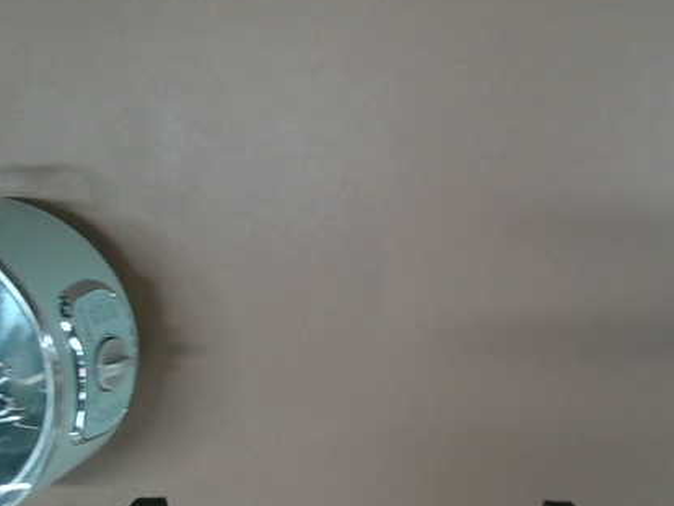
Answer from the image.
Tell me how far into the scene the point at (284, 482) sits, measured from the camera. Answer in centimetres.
57.1 cm, roughly.
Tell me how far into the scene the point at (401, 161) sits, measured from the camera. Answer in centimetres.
52.6 cm, roughly.
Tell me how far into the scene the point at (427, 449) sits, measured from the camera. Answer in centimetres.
54.8 cm, roughly.
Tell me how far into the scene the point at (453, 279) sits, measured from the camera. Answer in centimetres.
52.9 cm, roughly.
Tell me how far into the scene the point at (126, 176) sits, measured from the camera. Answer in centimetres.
56.3 cm, roughly.
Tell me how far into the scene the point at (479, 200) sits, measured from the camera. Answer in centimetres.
52.0 cm, roughly.
